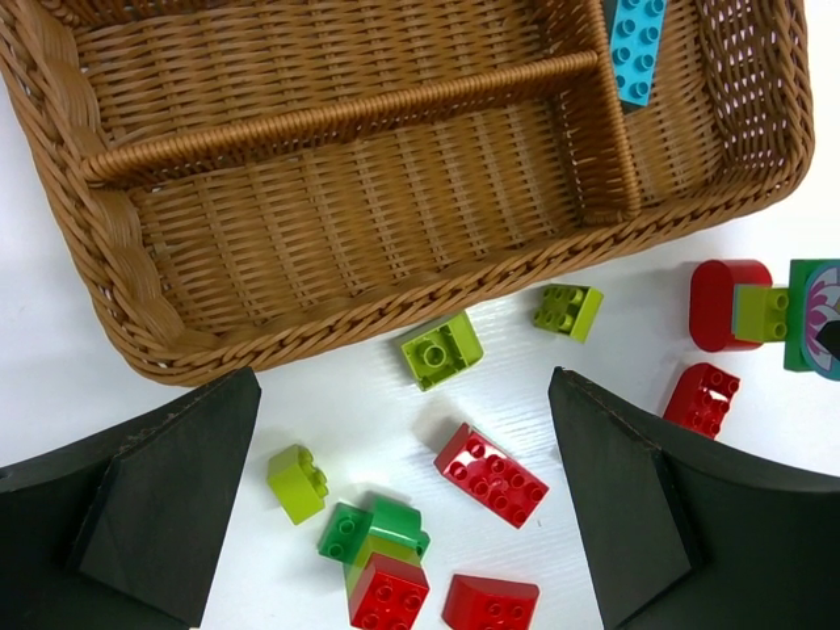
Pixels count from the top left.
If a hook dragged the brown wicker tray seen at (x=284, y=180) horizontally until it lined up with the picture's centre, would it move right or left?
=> Right
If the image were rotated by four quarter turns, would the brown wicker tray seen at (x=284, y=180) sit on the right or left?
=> Left
